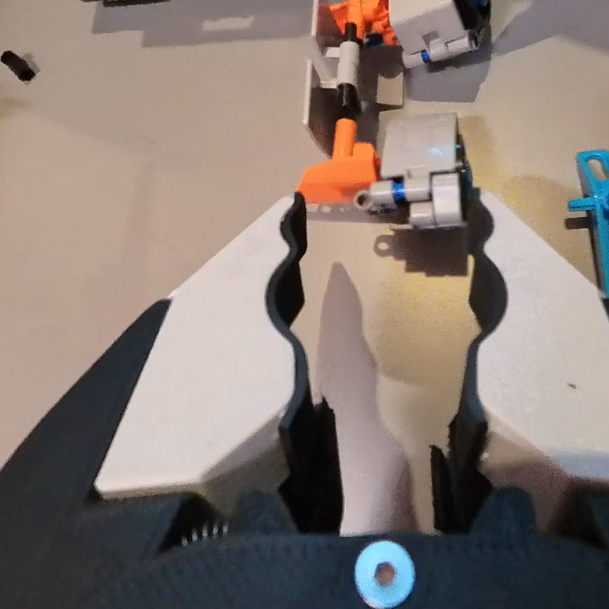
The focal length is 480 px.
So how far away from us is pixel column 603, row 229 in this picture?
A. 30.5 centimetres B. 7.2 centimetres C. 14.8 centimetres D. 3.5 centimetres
C

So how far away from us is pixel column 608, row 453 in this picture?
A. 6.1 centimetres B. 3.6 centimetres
A

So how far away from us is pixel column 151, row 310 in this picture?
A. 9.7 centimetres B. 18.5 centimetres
A

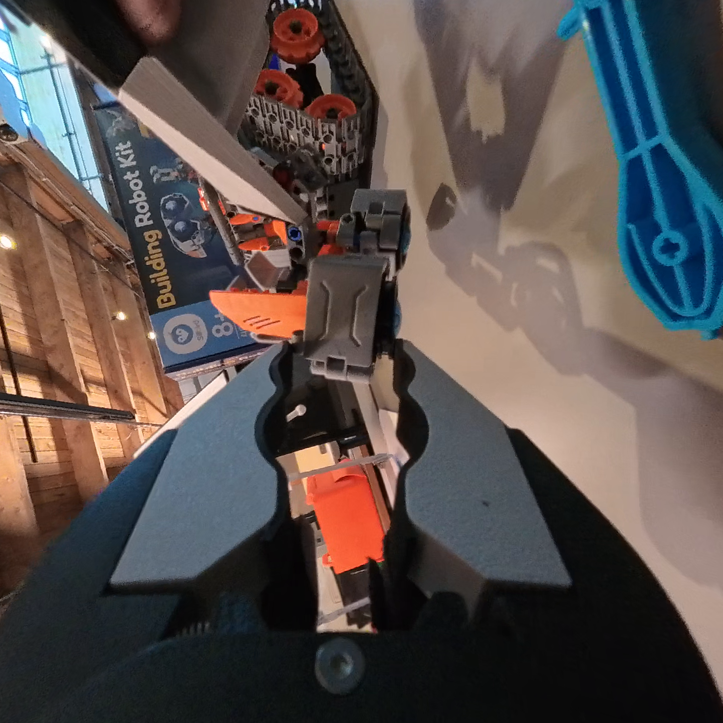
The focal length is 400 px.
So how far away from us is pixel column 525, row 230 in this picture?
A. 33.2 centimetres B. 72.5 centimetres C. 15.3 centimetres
C

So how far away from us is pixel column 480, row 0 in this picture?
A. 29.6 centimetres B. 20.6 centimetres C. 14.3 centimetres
C

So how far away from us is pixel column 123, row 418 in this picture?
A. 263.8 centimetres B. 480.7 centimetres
B

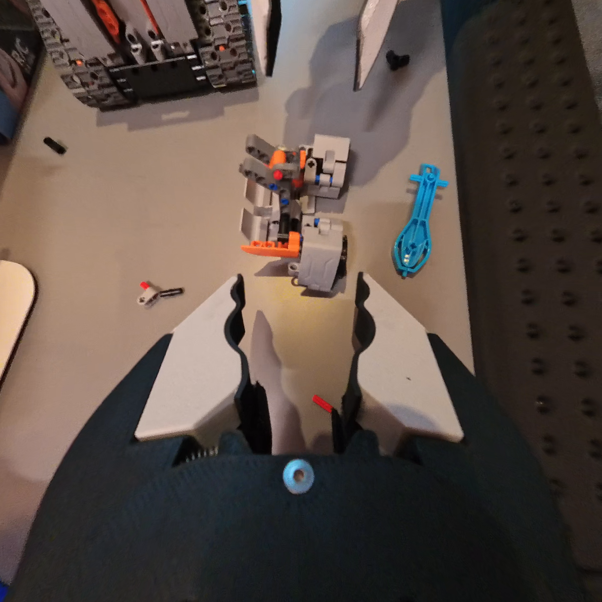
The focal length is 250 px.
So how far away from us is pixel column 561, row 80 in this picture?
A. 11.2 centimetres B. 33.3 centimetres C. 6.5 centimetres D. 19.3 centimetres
D

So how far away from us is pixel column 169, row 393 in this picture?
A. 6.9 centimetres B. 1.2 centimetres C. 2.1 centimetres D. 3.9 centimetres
A

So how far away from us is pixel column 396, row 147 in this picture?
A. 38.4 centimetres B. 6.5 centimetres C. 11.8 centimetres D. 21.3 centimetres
D

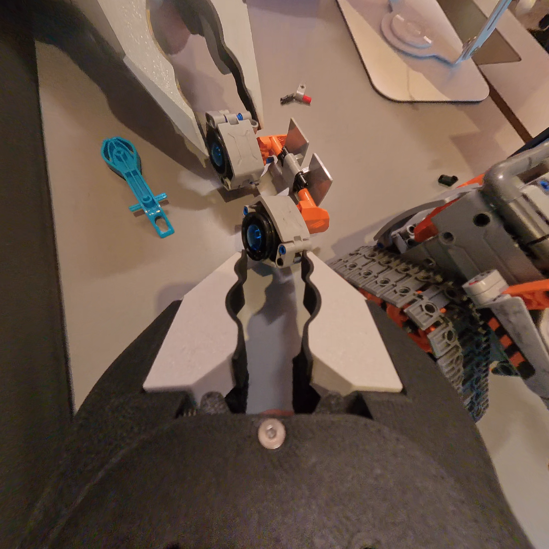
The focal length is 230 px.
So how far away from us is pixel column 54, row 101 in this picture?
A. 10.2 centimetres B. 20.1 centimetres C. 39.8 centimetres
B

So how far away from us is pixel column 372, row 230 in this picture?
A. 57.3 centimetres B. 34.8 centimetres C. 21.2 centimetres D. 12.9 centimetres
C

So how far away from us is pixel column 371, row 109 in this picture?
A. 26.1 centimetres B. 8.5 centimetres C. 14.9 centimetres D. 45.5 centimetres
A

